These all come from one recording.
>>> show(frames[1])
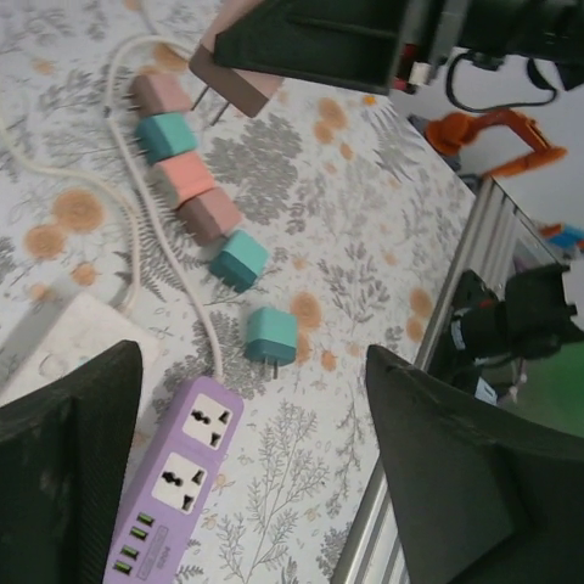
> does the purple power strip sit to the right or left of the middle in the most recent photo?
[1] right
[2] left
[2] left
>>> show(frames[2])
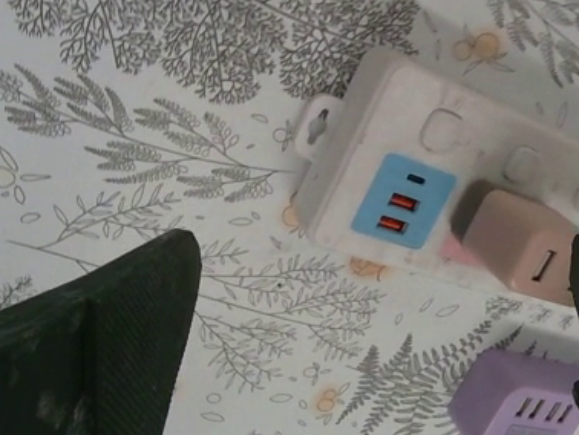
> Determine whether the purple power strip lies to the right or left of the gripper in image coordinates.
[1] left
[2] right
[2] right
